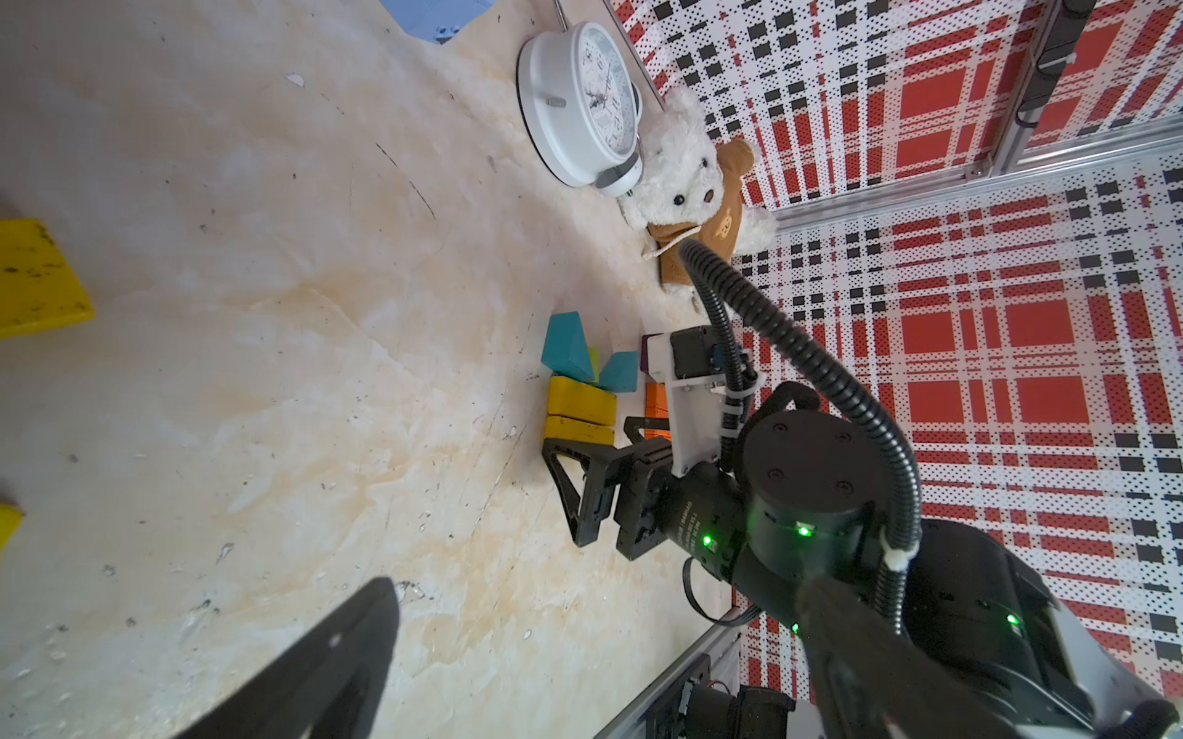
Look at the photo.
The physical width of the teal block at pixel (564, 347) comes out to 38 millimetres.
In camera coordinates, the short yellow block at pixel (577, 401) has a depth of 357 millimetres.
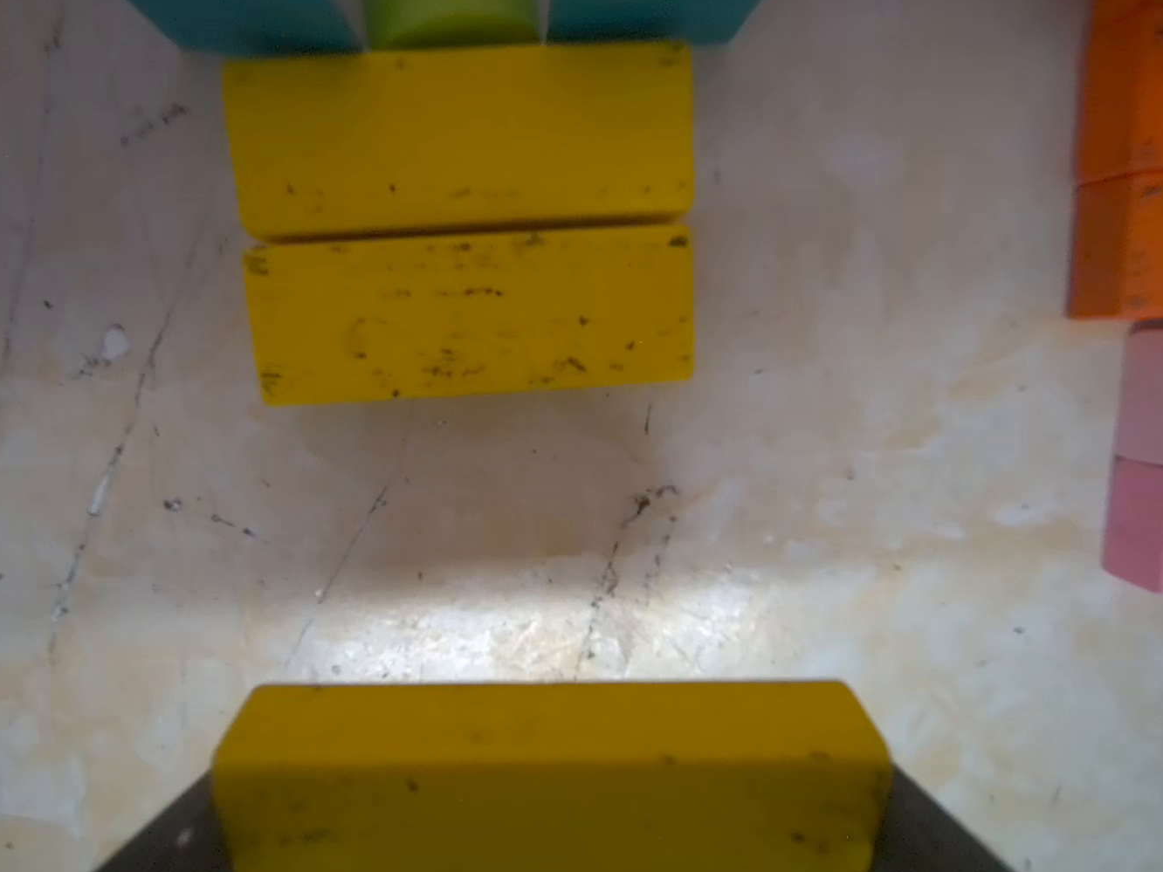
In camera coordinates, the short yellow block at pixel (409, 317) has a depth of 118 millimetres.
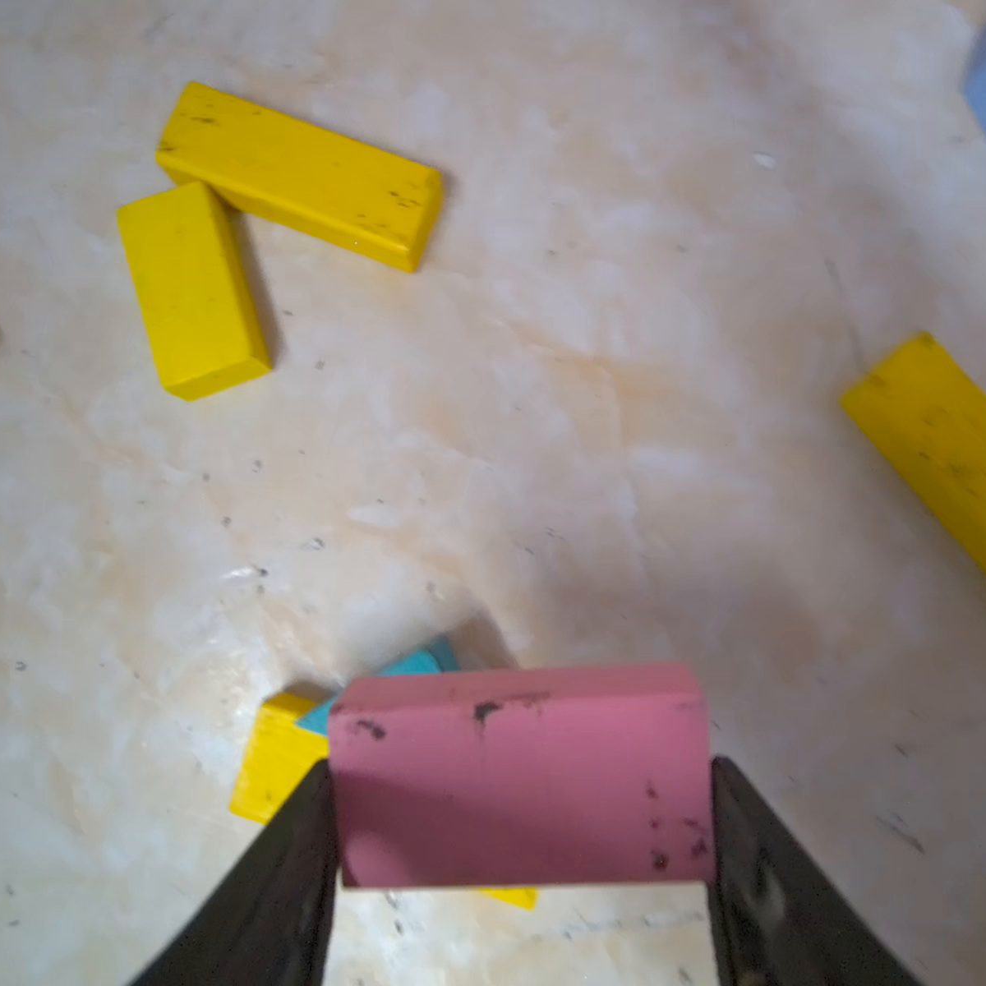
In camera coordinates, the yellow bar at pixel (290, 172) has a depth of 183 millimetres.
